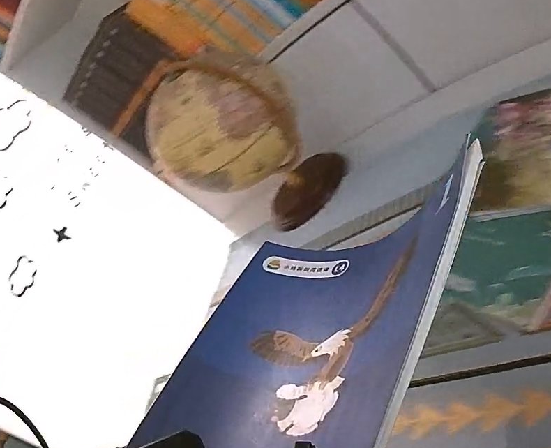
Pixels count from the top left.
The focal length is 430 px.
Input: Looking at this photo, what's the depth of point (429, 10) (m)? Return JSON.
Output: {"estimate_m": 0.470}
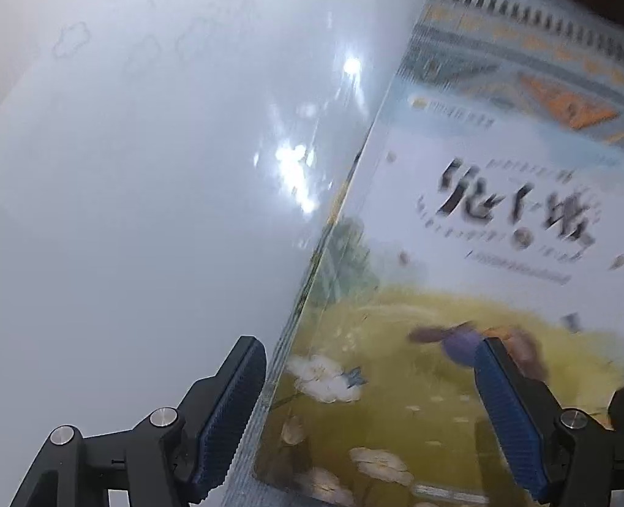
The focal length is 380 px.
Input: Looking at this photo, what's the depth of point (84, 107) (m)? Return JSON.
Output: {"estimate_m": 0.251}
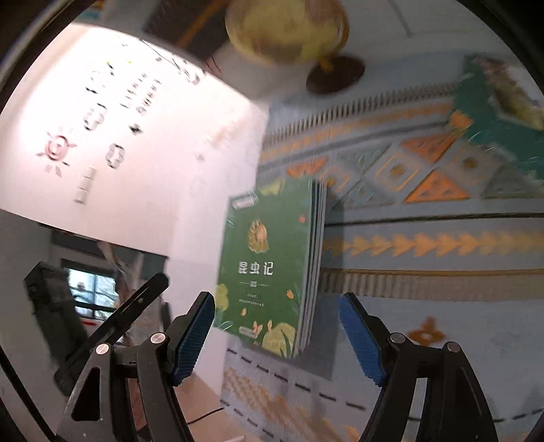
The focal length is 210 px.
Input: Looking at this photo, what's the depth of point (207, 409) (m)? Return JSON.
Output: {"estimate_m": 0.347}
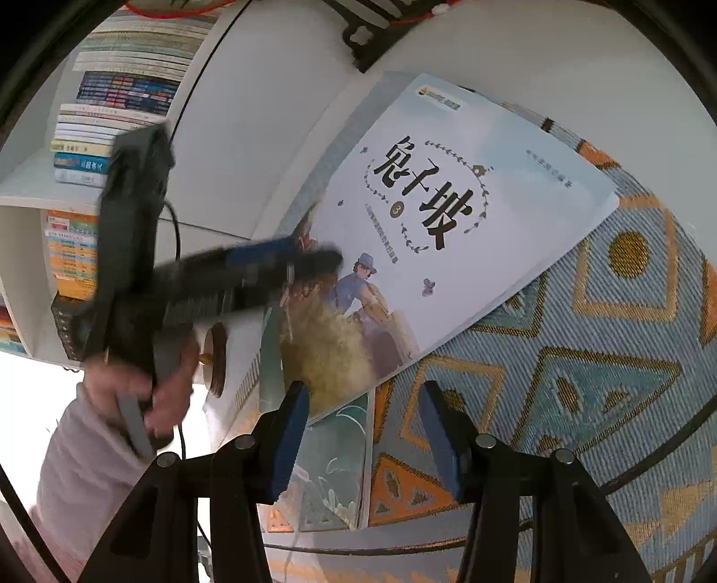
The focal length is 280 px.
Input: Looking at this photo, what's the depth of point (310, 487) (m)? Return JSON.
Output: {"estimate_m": 0.192}
